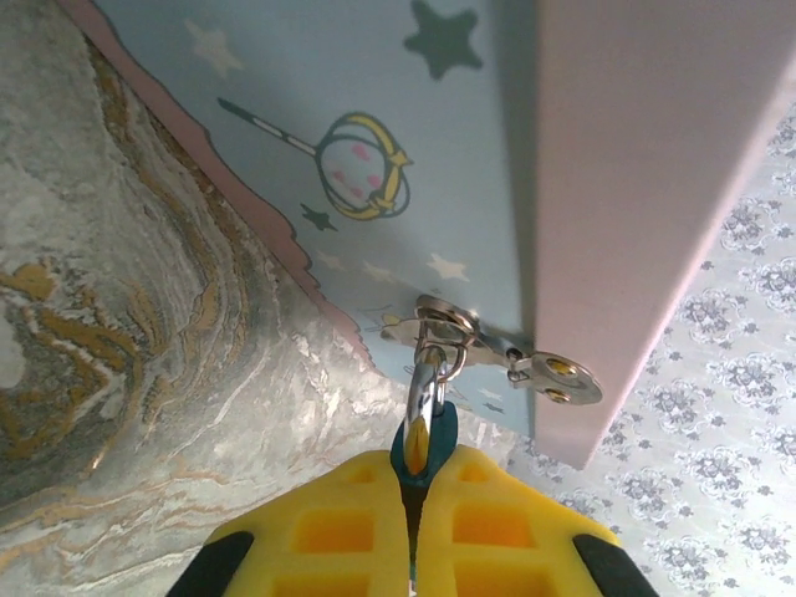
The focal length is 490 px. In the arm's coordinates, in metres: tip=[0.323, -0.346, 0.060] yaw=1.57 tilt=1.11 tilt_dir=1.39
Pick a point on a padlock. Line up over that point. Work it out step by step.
Padlock: at (424, 442)
Where the gripper would land: (235, 404)
Offset right in the image ≈ 0.000 m
Offset up in the image ≈ 0.013 m (measured in the arm's xy plane; from this camera angle, the point appears below the landing spot)
Image right, in the arm's axes = (cos(yaw), sin(yaw)) = (cos(1.57), sin(1.57)) = (0.001, 1.000)
Image up, in the arm's axes = (-sin(yaw), cos(yaw)) = (-1.000, 0.001)
Move = offset right × image right + offset up × image up = 0.000 × (0.001, 1.000) + 0.013 × (-1.000, 0.001) = (-0.013, 0.000) m
Goal = tip + move = (0.323, -0.346) + (-0.013, 0.000) = (0.310, -0.346) m
Length of the move = √((-0.013)² + 0.000²) = 0.013 m
Lined up to begin with (within 0.02 m)? 0.013 < 0.02, so yes
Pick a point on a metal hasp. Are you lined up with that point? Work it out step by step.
Metal hasp: at (442, 326)
Where the gripper would land: (235, 404)
Offset right in the image ≈ 0.012 m
Offset up in the image ≈ 0.029 m
Image right, in the arm's axes = (cos(yaw), sin(yaw)) = (cos(1.57), sin(1.57)) = (0.001, 1.000)
Image up, in the arm's axes = (-sin(yaw), cos(yaw)) = (-1.000, 0.001)
Move = offset right × image right + offset up × image up = 0.012 × (0.001, 1.000) + 0.029 × (-1.000, 0.001) = (-0.029, 0.012) m
Goal = tip + move = (0.323, -0.346) + (-0.029, 0.012) = (0.294, -0.334) m
Length of the move = √((-0.029)² + 0.012²) = 0.031 m
Lined up (within 0.02 m)? 0.031 ≥ 0.02, so no
